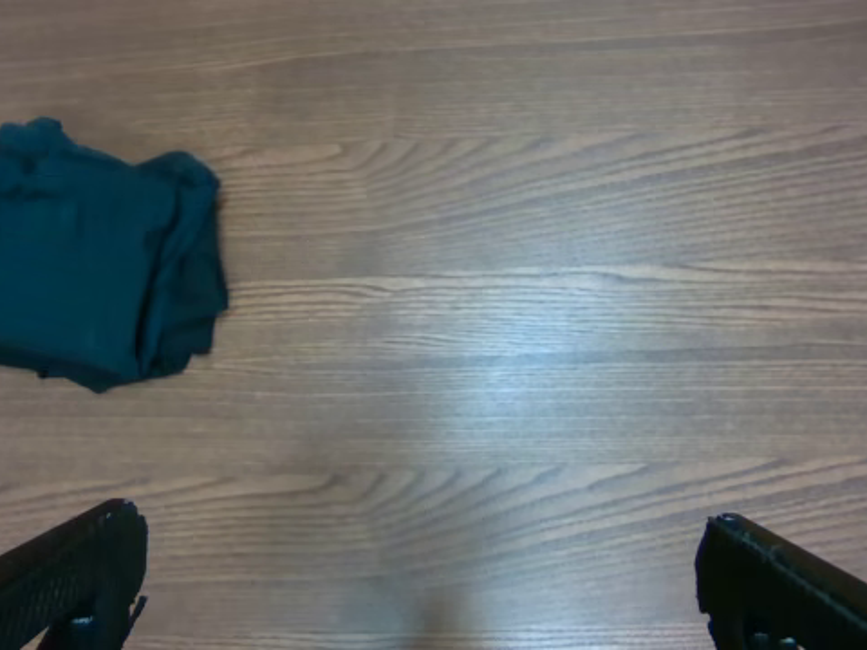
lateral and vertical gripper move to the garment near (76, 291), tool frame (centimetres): left by 25, then down by 9
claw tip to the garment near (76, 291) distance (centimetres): 42
